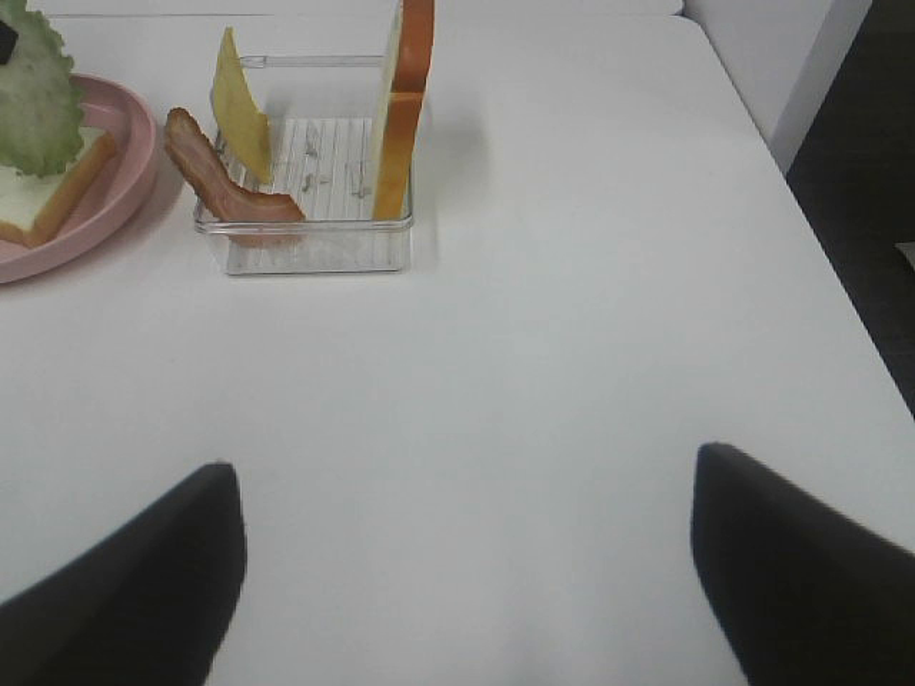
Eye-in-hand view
What's the horizontal offset of the bacon strip at pixel column 233, row 203 from the tool tip in this view in centimeters? A rough figure will do.
13 cm left.

How far forward is the bacon strip at pixel column 233, row 203, measured from the fingertips along where the gripper points in centimeters? A rough figure will do.
34 cm.

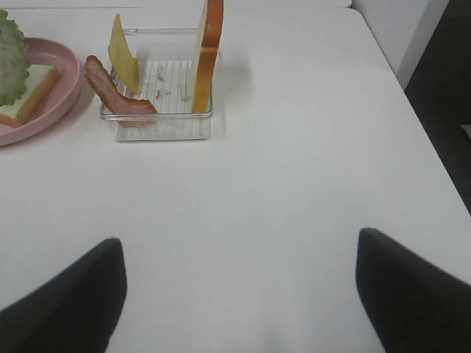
What's the horizontal offset of the bacon strip at pixel column 120, row 104 from the tool tip in this view in centimeters? A rough figure will do.
13 cm left.

How far forward is the bread slice at pixel column 15, row 114, measured from the fingertips along where the gripper points in centimeters? A rough figure will do.
36 cm.

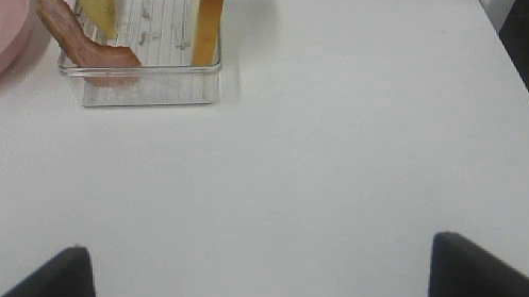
What's the horizontal offset of the bacon strip at pixel column 87, row 53 from the tool tip in this view in centimeters? A rough figure will do.
13 cm left.

How far forward is the bacon strip at pixel column 87, row 53, measured from the fingertips along where the gripper points in centimeters? A rough figure will do.
34 cm.

